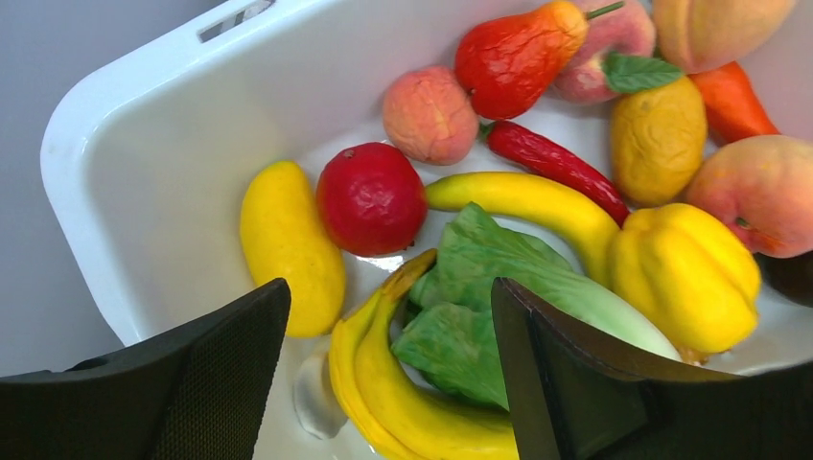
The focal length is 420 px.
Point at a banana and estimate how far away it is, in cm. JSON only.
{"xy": [521, 195], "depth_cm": 28.0}
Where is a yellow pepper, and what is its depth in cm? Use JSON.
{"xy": [685, 270], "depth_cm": 23.3}
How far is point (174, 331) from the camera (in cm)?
9.1
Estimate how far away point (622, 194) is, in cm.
28.6
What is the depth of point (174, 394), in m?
0.075
